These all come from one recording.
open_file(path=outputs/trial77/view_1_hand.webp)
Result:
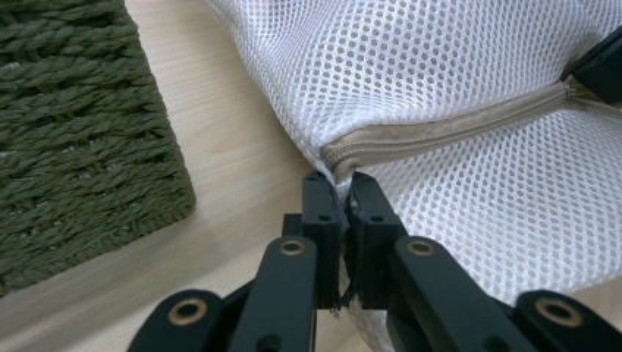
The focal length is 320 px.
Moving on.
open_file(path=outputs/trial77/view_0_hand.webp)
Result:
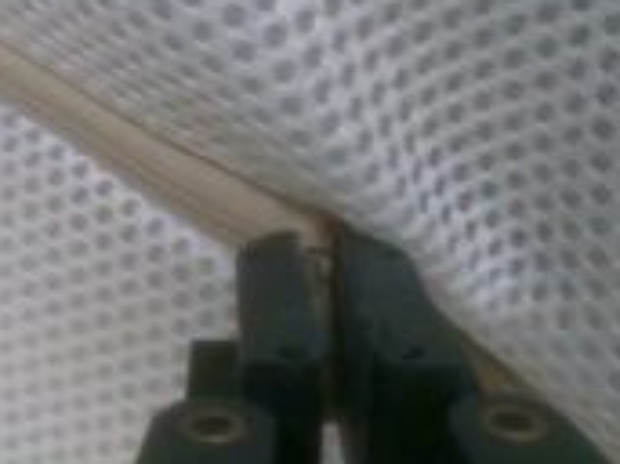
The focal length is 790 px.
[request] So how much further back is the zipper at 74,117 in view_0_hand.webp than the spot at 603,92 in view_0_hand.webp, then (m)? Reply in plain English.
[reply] Close to 0.023 metres.
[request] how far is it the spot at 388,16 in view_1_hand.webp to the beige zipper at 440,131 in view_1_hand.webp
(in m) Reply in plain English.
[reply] The distance is about 0.055 metres.
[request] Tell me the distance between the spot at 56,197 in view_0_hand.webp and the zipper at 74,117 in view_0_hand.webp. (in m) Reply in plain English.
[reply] It's about 0.013 metres.
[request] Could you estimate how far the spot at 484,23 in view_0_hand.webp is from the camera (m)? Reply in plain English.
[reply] I'd estimate 0.098 metres.
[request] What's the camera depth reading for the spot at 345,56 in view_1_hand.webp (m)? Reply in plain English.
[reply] Roughly 0.136 metres from the viewpoint.
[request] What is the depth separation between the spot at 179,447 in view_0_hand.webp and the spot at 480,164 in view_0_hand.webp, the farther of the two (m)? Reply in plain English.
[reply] About 0.038 metres.
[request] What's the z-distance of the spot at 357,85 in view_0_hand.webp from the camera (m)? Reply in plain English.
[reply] 0.103 metres from the camera.
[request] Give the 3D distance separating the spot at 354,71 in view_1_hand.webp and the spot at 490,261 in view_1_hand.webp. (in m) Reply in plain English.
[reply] I'd say 0.088 metres.
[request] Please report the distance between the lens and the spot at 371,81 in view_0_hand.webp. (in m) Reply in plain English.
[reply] It's 0.100 metres away.
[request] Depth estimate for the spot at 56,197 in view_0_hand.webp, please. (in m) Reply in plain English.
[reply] Around 0.117 metres.
